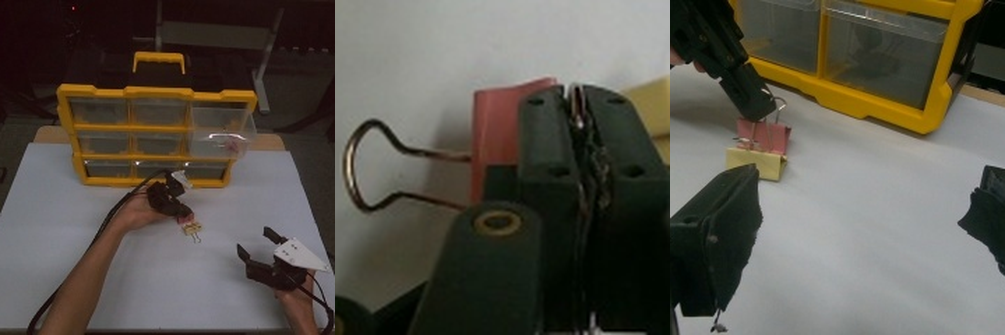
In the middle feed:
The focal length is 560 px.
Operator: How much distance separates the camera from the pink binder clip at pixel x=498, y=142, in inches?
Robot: 4.1 inches
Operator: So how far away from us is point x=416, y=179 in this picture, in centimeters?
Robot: 13.6 centimeters
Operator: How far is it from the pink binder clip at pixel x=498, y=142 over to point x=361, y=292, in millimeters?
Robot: 50 millimeters
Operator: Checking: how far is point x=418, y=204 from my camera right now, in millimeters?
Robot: 135 millimeters
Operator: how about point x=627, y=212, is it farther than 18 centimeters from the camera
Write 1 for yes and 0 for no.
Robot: 0
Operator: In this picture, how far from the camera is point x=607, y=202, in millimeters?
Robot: 81 millimeters
